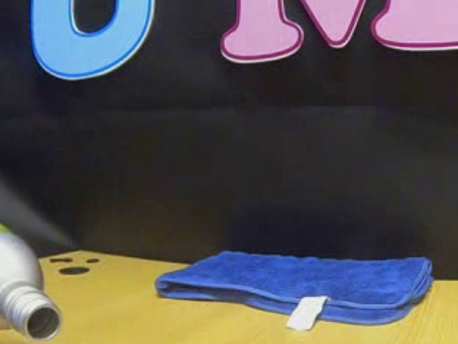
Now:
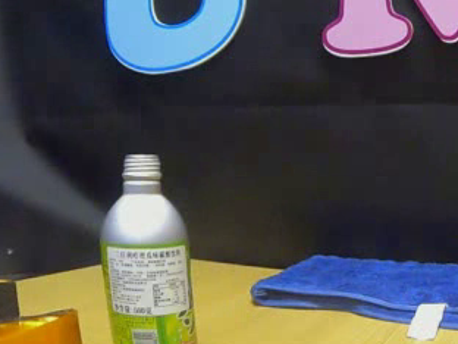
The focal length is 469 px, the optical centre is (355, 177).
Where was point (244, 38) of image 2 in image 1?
[152, 46]
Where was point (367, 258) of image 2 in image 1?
[267, 254]
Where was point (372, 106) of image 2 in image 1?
[265, 109]
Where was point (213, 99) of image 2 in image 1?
[126, 103]
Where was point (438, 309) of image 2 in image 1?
[319, 302]
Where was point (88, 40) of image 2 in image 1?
[17, 47]
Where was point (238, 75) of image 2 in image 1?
[147, 80]
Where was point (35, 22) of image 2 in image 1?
out of view
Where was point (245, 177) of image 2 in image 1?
[154, 177]
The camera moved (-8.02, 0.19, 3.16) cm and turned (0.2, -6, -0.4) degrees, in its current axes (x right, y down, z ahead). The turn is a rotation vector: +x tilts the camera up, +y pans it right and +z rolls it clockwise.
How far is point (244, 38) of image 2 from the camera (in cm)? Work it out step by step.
Same point in image 1: (152, 46)
Lens distortion: too large to triangulate
Depth by eye ≈ 65.8 cm
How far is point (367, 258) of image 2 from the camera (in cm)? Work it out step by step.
Same point in image 1: (267, 254)
Lens distortion: too large to triangulate
Depth by eye ≈ 68.9 cm
